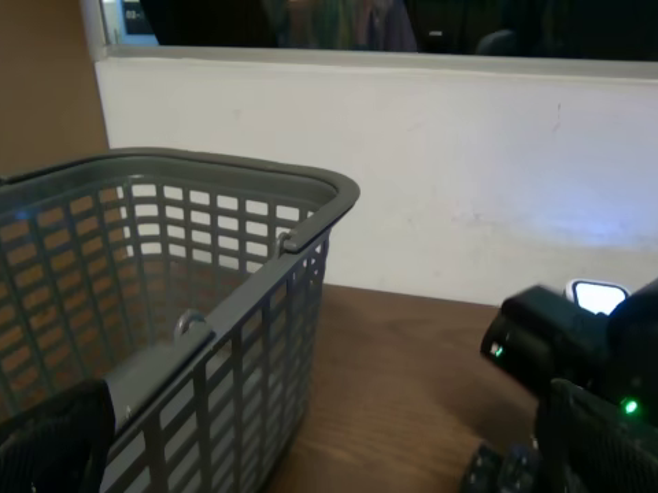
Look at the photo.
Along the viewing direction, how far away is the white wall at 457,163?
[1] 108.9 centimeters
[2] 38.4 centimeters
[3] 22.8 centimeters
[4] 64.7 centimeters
[4] 64.7 centimeters

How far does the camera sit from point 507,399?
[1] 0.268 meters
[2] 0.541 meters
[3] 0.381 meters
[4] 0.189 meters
[2] 0.541 meters

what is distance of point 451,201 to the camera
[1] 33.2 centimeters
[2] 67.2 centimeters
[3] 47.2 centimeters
[2] 67.2 centimeters

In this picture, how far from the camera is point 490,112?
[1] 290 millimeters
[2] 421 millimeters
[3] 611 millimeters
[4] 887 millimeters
[3] 611 millimeters

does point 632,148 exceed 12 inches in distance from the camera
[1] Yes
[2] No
[1] Yes

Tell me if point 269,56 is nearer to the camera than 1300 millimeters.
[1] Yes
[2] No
[1] Yes

